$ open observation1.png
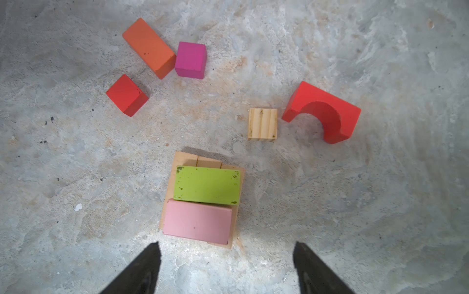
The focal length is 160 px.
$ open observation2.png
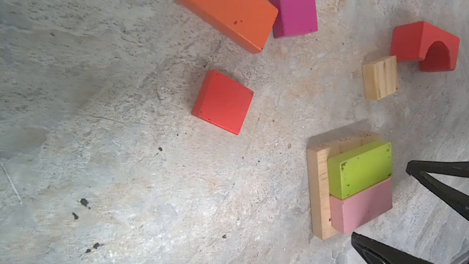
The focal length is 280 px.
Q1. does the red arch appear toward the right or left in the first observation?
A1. Right.

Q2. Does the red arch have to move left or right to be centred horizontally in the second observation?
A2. Left.

